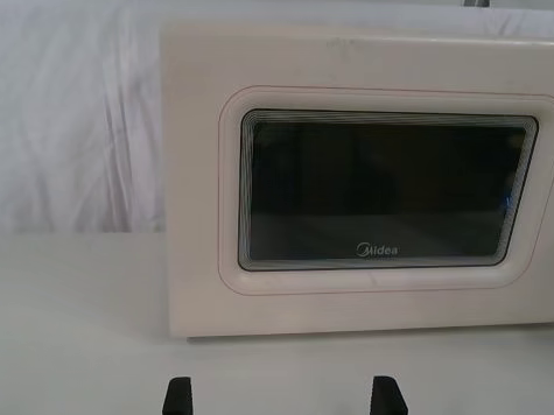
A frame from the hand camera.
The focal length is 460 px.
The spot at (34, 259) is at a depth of 21.1in.
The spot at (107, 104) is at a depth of 25.4in.
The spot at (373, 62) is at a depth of 12.6in.
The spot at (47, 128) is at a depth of 25.2in.
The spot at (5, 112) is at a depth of 24.6in.
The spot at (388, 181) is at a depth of 14.3in.
